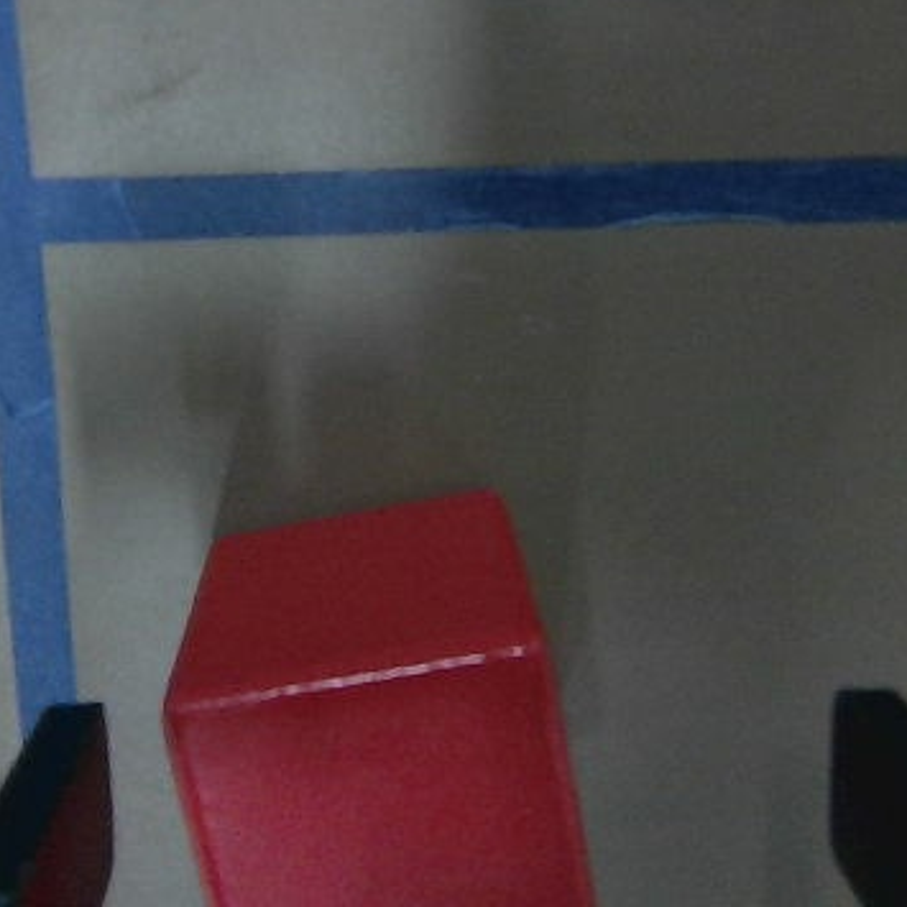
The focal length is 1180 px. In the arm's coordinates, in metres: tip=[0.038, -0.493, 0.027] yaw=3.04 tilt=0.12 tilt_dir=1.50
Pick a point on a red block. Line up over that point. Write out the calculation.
Red block: pixel (358, 708)
Where the gripper would land: (461, 722)
Error right in the picture ≈ -0.013 m
Error up in the picture ≈ 0.014 m
Picture right, in the arm's axes = (cos(yaw), sin(yaw)) = (cos(3.04), sin(3.04)) = (-0.995, 0.101)
Picture up, in the arm's axes = (-sin(yaw), cos(yaw)) = (-0.101, -0.995)
Move = error right · picture right + error up · picture up = -0.013 · (-0.995, 0.101) + 0.014 · (-0.101, -0.995) = (0.012, -0.015) m
Target = tip + move = (0.038, -0.493) + (0.012, -0.015) = (0.050, -0.508) m
Distance to move = √(0.012² + (-0.015)²) = 0.019 m
Already lined up (within 0.02 m)? 0.019 < 0.02, so yes
